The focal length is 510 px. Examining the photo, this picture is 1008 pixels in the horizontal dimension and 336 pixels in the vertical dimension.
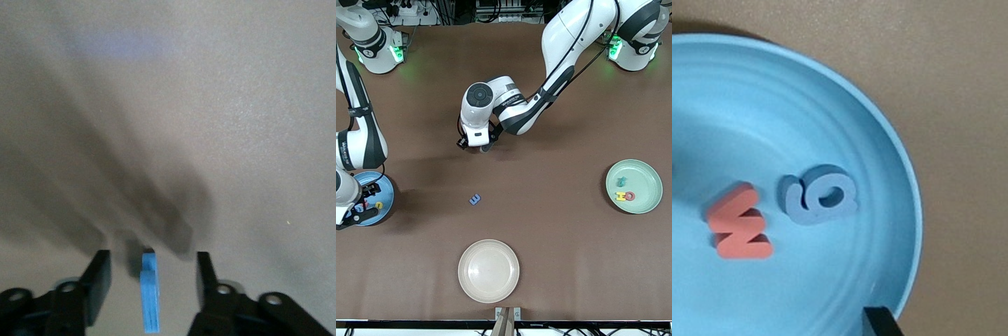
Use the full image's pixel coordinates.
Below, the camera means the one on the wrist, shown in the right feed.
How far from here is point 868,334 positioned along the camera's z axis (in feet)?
0.481

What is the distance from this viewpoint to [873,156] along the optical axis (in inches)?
8.86

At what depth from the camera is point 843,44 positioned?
21.4 centimetres

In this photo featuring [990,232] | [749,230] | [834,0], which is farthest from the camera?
[990,232]

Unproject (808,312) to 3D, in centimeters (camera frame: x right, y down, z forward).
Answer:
(-1.6, 7.0, 25.4)

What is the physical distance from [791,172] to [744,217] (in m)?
0.029

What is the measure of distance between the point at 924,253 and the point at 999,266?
1.85 inches

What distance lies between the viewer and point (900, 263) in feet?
0.801

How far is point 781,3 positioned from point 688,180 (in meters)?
0.082

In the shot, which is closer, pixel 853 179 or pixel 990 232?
pixel 853 179

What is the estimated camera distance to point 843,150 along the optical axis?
225 mm

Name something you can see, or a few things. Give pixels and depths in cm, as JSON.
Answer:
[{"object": "red-pink letter", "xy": [742, 224], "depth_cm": 22.3}, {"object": "blue letter", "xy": [820, 196], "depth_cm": 23.1}]

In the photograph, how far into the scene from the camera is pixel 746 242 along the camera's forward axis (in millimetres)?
228

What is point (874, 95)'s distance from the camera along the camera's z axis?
9.00 inches

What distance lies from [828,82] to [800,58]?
0.054 ft

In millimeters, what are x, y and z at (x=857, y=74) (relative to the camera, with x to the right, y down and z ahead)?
(7, -40, 222)

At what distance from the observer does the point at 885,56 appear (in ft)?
0.731
